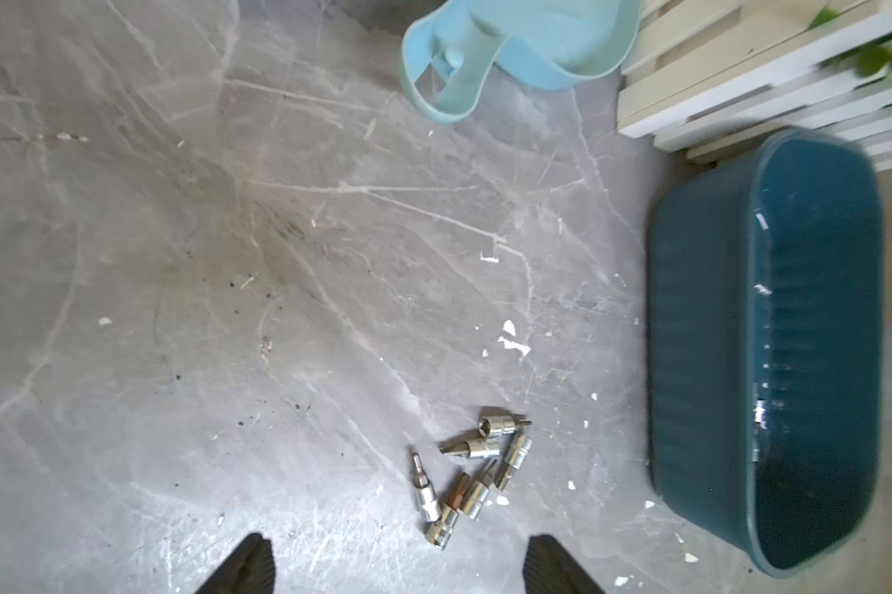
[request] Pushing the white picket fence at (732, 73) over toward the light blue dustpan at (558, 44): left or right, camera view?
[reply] left
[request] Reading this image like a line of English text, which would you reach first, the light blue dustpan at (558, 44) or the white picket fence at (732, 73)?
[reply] the light blue dustpan
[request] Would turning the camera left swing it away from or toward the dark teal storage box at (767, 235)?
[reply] away from
